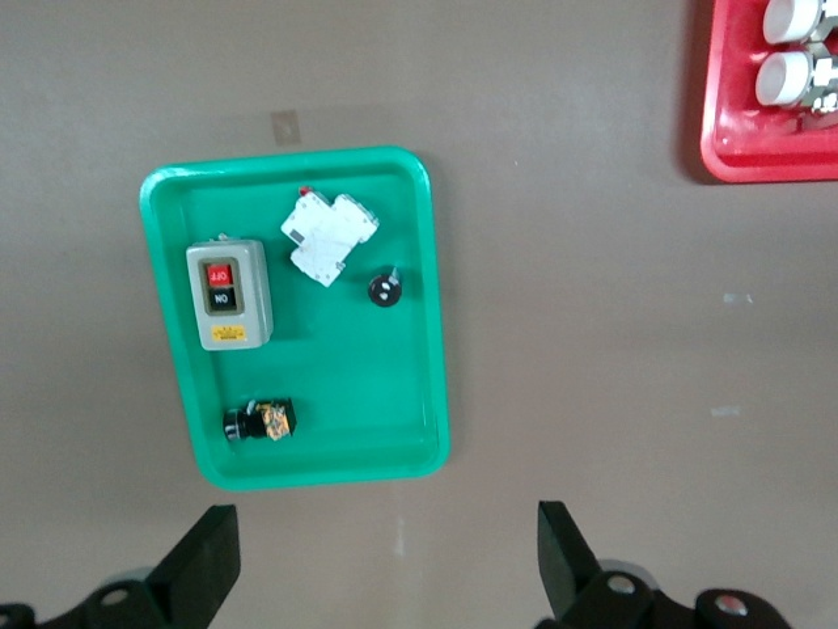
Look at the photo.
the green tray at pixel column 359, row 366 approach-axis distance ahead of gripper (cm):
36.2
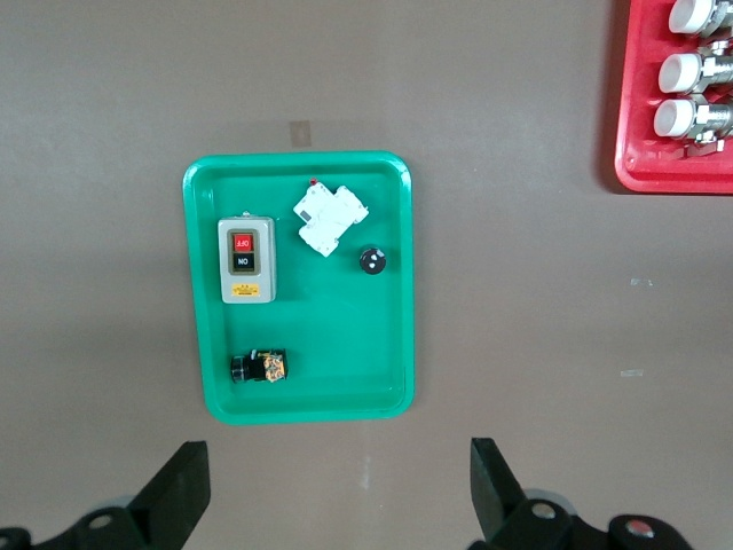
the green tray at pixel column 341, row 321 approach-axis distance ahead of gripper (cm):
40.5
